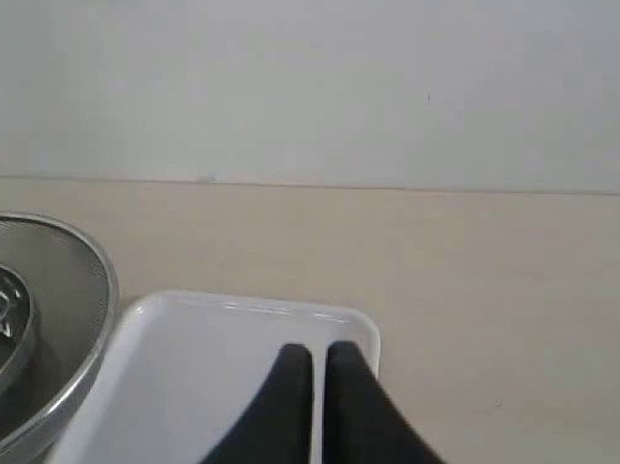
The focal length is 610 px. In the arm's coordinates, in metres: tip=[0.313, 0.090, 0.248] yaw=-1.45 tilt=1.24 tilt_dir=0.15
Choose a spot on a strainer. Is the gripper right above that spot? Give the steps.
Strainer: pixel (68, 274)
Going straight down, the gripper lands: below the picture
Error right in the picture ≈ -0.203 m
Error up in the picture ≈ 0.256 m
Picture right, in the arm's axes = (cos(yaw), sin(yaw)) = (cos(-1.45), sin(-1.45)) = (0.121, -0.993)
Picture up, in the arm's axes = (-sin(yaw), cos(yaw)) = (0.993, 0.121)
Move = error right * picture right + error up * picture up = -0.203 * (0.121, -0.993) + 0.256 * (0.993, 0.121) = (0.230, 0.233) m
New position = tip + move = (0.313, 0.090) + (0.230, 0.233) = (0.543, 0.323) m
Length of the move = sqrt(0.230^2 + 0.233^2) = 0.327 m
Lined up (within 0.02 m)? 0.327 >= 0.02, so no
